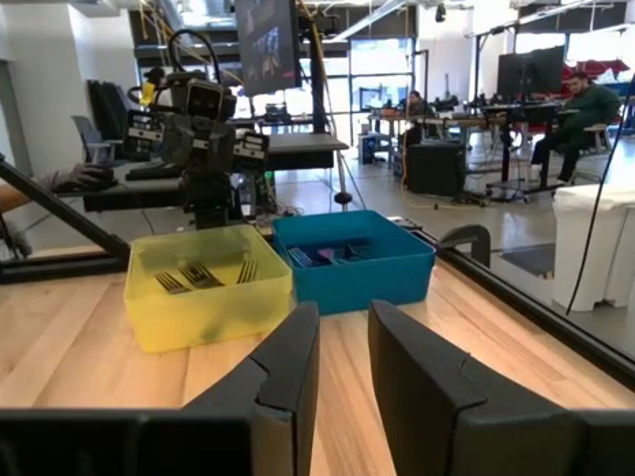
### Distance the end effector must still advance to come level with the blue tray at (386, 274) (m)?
0.40 m

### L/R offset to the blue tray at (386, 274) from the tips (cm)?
right by 9 cm

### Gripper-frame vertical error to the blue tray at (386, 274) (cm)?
down by 17 cm

